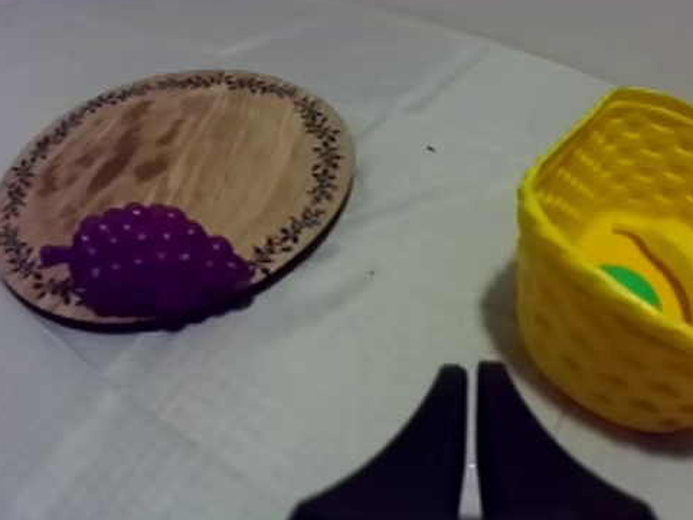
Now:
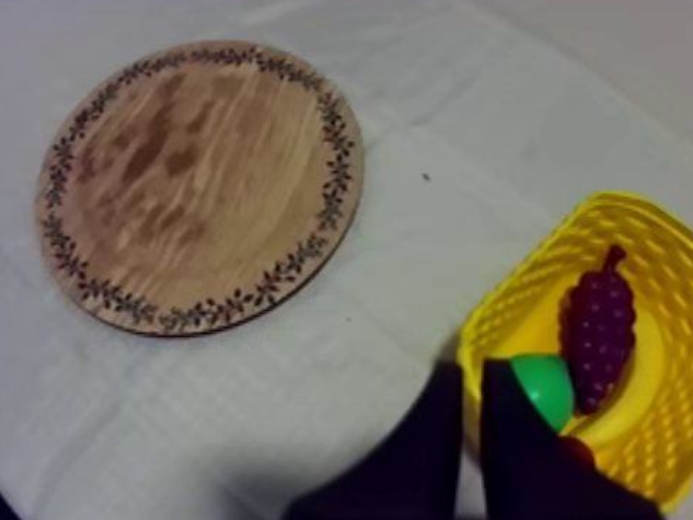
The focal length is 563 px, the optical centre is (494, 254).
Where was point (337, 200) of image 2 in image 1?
[330, 177]
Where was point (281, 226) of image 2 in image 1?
[270, 206]
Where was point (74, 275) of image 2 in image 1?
[29, 277]
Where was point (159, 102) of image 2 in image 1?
[125, 125]
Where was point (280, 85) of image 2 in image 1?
[253, 98]
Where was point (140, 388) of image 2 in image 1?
[104, 388]
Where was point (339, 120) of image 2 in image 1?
[319, 115]
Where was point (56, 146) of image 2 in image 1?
[16, 167]
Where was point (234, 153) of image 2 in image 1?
[210, 155]
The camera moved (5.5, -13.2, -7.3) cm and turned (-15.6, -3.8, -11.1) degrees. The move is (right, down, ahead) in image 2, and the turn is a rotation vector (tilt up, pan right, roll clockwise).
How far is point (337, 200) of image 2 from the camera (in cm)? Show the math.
Match in image 1: (330, 177)
Lens distortion: small
Without the rotation = (330, 177) rotated by (15.6, 3.8, 11.1) degrees = (392, -16)
Shift in y = -16 - 200 = -216 px
Pixels from centre = -16 - 254 = -270 px
Depth = (focal length * move down - pixels from centre * move ahead) / shift = (563 * (-13.2) - (-270) * (-7.3)) / (-216) = (-7431.6 - 1971) / (-216) = -9402.6 / (-216) = 43.5 cm
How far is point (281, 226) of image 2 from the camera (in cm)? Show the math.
Match in image 1: (270, 206)
Lens distortion: too large to triangulate
Depth: about 41.4 cm
